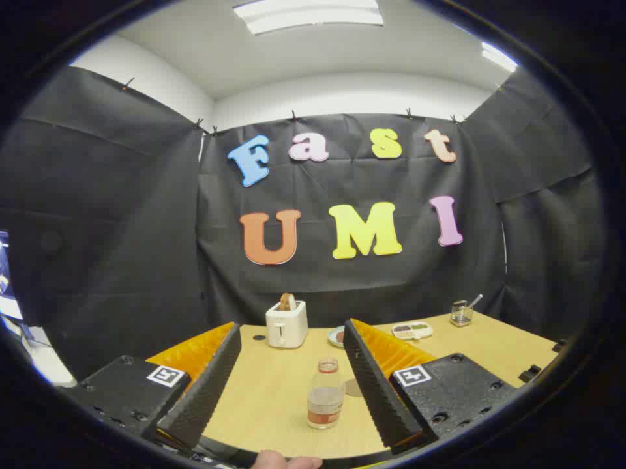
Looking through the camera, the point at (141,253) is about 68.9cm away.
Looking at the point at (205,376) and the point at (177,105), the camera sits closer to the point at (205,376).
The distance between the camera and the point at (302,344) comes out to 70.3cm.
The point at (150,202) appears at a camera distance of 77.1cm.
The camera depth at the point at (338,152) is 114.9cm.
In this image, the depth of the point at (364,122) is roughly 117.6cm.
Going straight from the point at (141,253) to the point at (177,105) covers 179.4cm.
